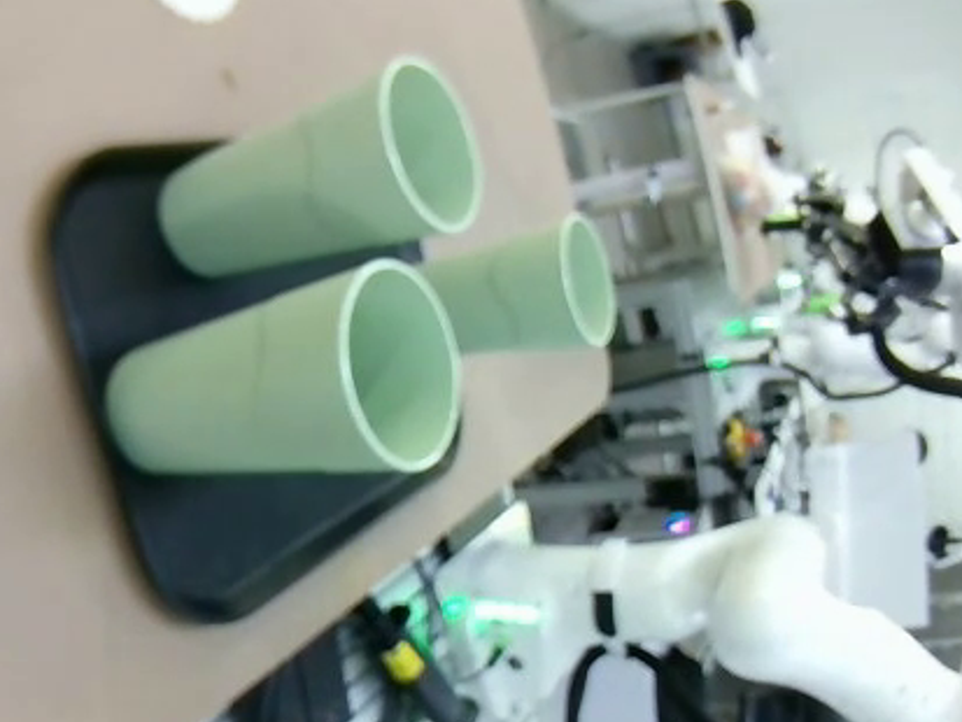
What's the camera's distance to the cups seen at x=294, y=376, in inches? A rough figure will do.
About 13 in
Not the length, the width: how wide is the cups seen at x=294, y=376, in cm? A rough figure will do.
About 7 cm
